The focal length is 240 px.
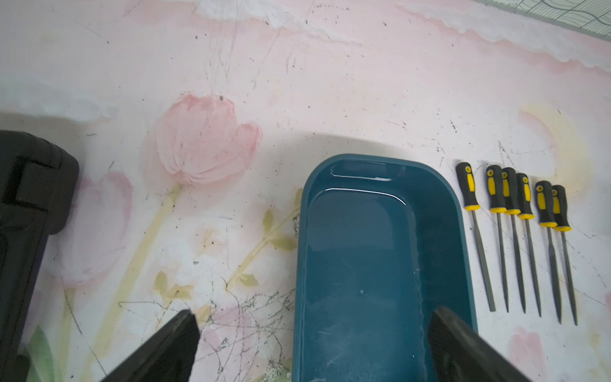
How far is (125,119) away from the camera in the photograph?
0.900 ft

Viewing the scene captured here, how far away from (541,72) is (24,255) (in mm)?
726

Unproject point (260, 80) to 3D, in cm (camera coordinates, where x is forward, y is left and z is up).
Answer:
(31.4, 5.8, 13.4)

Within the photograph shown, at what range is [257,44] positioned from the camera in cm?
32.7

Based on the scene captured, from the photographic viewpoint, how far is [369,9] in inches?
14.93

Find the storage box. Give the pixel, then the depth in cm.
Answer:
(380, 274), 28.0 cm

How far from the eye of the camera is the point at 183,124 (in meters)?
0.28

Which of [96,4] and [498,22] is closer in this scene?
[96,4]

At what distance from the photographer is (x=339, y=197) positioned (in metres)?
0.29

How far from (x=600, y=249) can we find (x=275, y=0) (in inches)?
23.12

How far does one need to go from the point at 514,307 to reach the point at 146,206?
44.6 centimetres

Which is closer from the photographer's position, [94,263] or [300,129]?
[94,263]

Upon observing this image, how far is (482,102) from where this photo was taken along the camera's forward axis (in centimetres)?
37.7

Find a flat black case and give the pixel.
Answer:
(3, 237)

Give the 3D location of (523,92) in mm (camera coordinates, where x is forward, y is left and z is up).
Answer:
(398, -370, 156)

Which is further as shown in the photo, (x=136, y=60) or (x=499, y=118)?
(x=499, y=118)

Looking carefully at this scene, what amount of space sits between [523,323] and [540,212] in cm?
15.1

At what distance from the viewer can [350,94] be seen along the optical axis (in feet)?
1.10

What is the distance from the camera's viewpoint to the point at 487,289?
301mm
